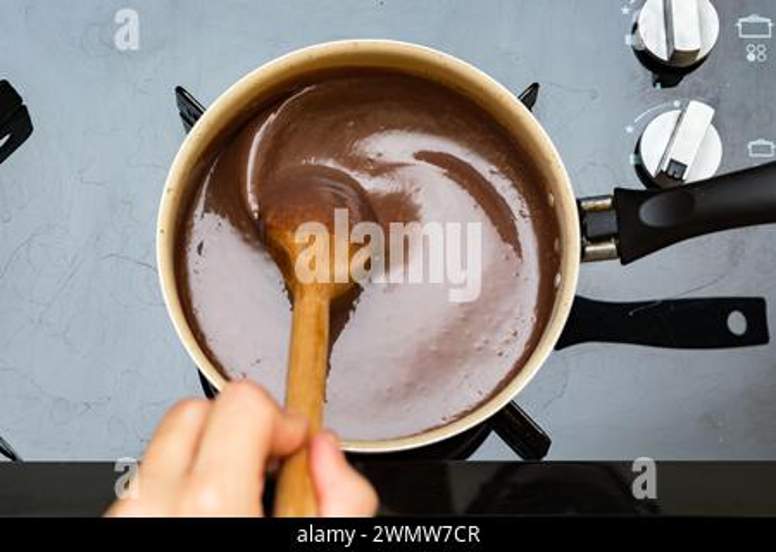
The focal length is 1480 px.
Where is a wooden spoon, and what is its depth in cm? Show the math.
Location: (309, 297)
Edge pixels: (299, 514), (312, 166)
Size in the image = √((312 − 299)² + (514 − 166)²) = 348 px
Actual size ≈ 14.9 cm
Distance = focal length × actual size ÷ size in the image = 1480 × 14.9 ÷ 348 = 63.4 cm
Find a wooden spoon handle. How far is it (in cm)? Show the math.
Location: (304, 397)
Edge pixels: (294, 516), (312, 287)
Size in the image = √((312 − 294)² + (516 − 287)²) = 230 px
Actual size ≈ 9.3 cm
Distance = focal length × actual size ÷ size in the image = 1480 × 9.3 ÷ 230 = 59.8 cm
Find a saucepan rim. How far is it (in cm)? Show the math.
Location: (419, 68)
Edge pixels: (188, 133), (578, 257)
Size in the image = √((578 − 188)² + (257 − 133)²) = 409 px
Actual size ≈ 17.8 cm
Distance = focal length × actual size ÷ size in the image = 1480 × 17.8 ÷ 409 = 64.4 cm
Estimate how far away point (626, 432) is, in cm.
69.2
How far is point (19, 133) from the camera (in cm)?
71.3
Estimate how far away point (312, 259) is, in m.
0.629
